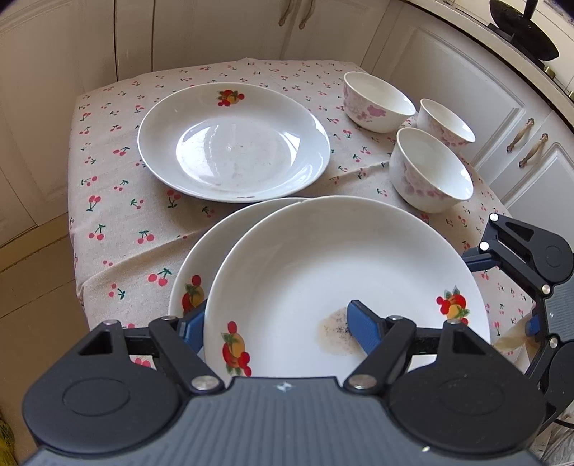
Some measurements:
(1) Is distance camera to the point at (286, 265) smaller than 10 cm?
Solution: no
(2) Is distance camera to the point at (456, 93) smaller than 30 cm?
Solution: no
(3) Is distance camera to the point at (474, 115) smaller than 100 cm?
Solution: yes
(4) Is distance camera to the point at (107, 86) smaller than 12 cm?
Solution: no
